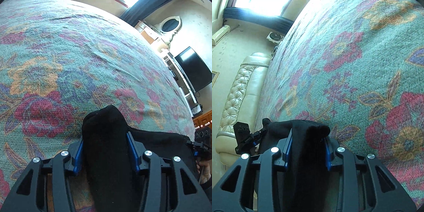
Prompt: Find the distance between the spot at pixel (381, 68) and the camera.
Response: 73 millimeters

Prompt: Judging from the image, how far is the cream tufted headboard @ (234, 97) from the pants @ (307, 156)?
Response: 1635 millimeters

Prompt: distance the spot at pixel (319, 102) and the spot at pixel (223, 86)
Response: 2082 millimeters

Prompt: Of the cream tufted headboard @ (234, 97) and the pants @ (307, 156), is the latter farther from the camera?
Response: no

Prompt: Tell me the distance between the camera and the spot at pixel (288, 25).
Response: 2043 millimeters

Prompt: Between the spot at pixel (293, 99) and the spot at pixel (288, 25), what's the distance?
Response: 2927 millimeters

Prompt: For this image, determine the depth of the spot at pixel (223, 86).
Response: 1239 millimeters

